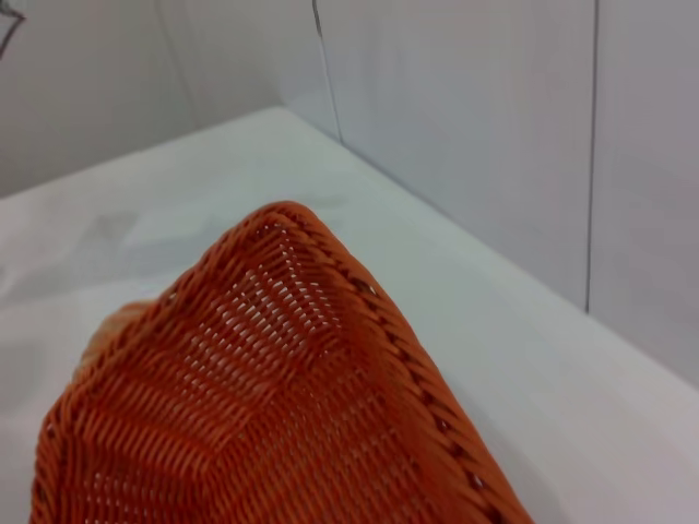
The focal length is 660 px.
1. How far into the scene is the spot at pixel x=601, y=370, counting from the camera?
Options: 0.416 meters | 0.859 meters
0.416 meters
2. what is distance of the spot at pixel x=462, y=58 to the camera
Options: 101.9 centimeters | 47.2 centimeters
47.2 centimeters
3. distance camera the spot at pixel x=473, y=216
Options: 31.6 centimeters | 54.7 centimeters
54.7 centimeters
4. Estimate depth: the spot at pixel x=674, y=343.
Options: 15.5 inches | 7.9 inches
15.5 inches
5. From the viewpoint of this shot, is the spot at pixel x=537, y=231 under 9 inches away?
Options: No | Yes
No
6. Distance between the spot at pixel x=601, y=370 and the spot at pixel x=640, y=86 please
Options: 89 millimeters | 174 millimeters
174 millimeters
